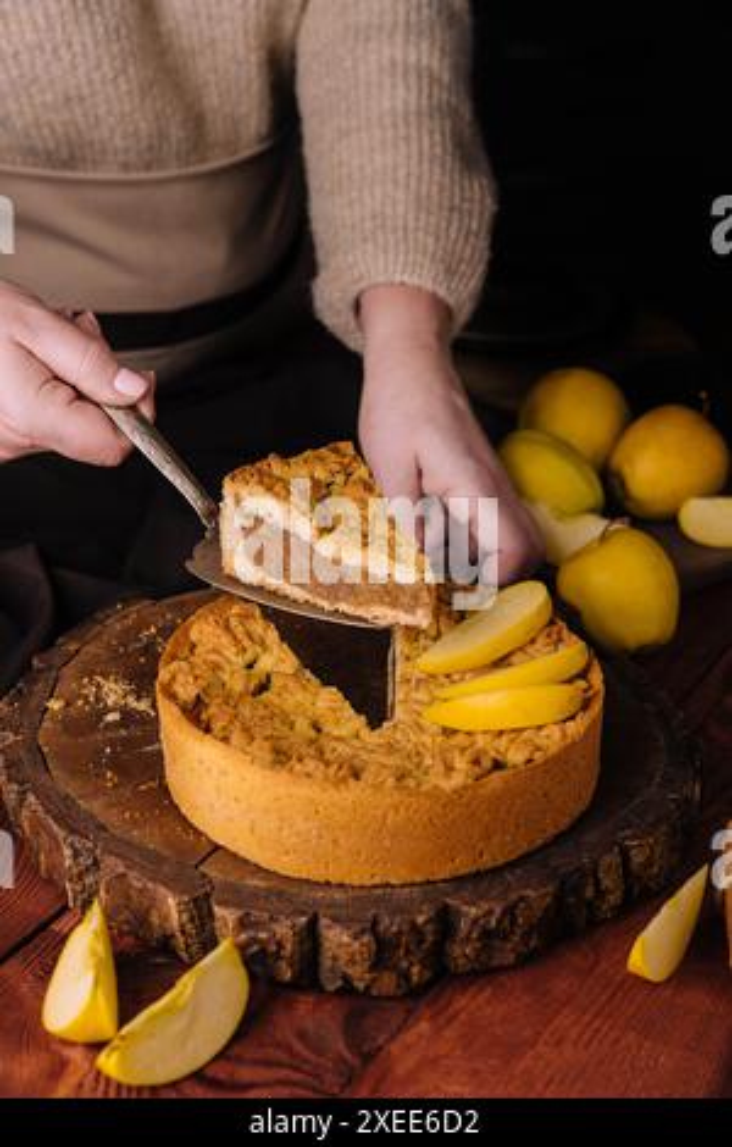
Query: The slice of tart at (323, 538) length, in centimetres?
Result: I make the slice of tart at (323, 538) about 12.0 centimetres.
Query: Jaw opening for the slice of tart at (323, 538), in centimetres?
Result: I'd say 7.6 centimetres.
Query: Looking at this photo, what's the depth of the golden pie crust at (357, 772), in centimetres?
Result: Estimated at 117.1 centimetres.
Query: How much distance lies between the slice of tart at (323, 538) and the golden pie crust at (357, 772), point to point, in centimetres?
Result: They're about 14.5 centimetres apart.
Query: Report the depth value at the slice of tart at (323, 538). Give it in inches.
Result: The depth is 49.8 inches.
